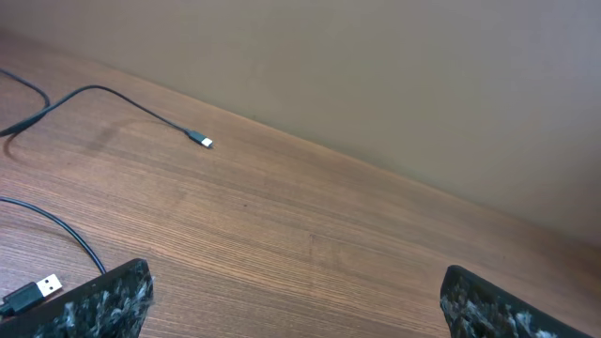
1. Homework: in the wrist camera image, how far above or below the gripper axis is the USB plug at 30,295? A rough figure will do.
Down by 99 millimeters.
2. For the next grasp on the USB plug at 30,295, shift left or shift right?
Left.
